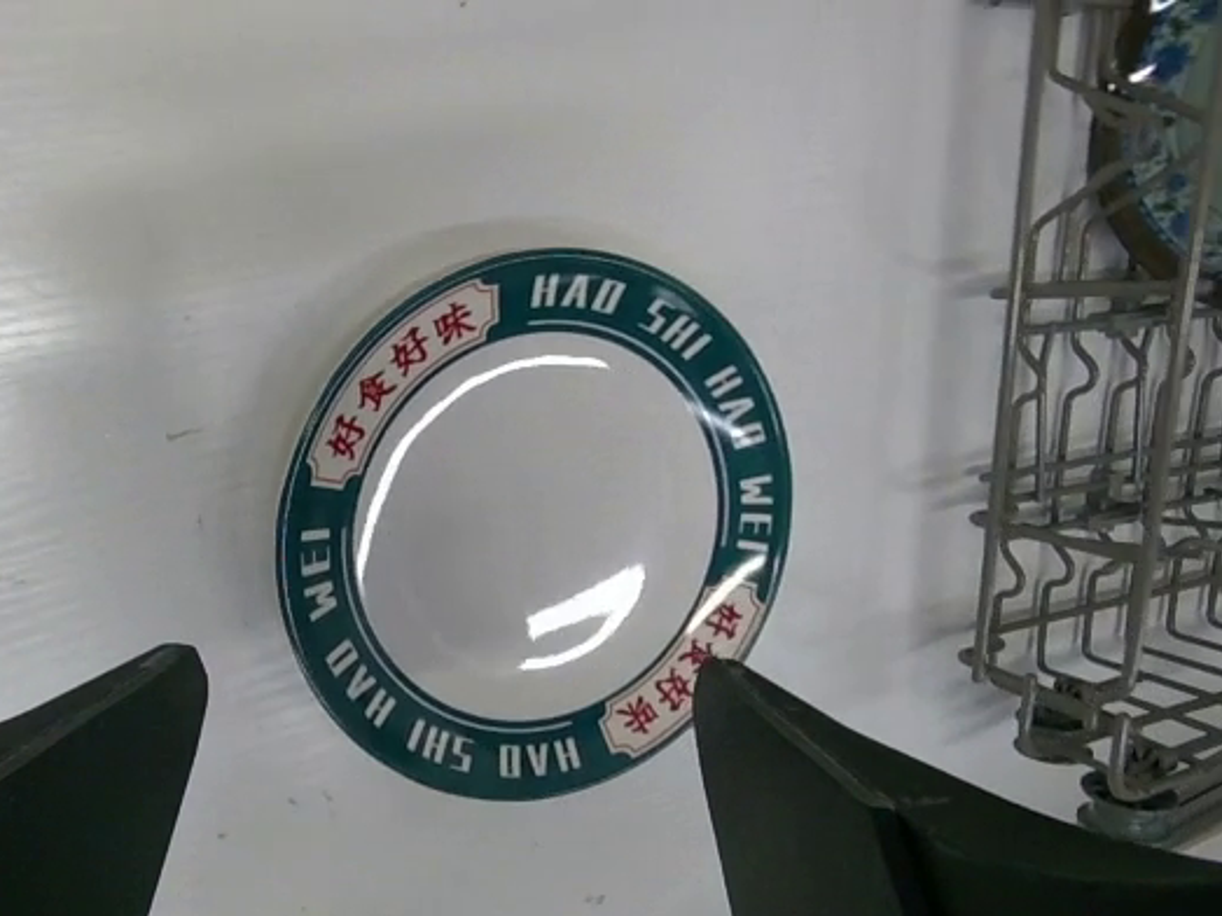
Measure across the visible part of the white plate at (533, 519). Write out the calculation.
Physical span ≈ 17.7 cm
Edges: (353, 737), (712, 306)
Apparent span = √((712 - 353)² + (737 - 306)²) = 561 px
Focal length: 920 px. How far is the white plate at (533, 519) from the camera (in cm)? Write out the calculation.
Depth = focal length · physical span / apparent span = 920 · 17.7 / 561 = 29.0 cm
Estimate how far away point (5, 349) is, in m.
0.239
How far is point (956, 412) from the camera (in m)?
0.361
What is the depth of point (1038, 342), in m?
0.367
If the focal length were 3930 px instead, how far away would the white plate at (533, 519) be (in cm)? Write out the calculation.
Depth = focal length · physical span / apparent span = 3930 · 17.7 / 561 = 124.0 cm
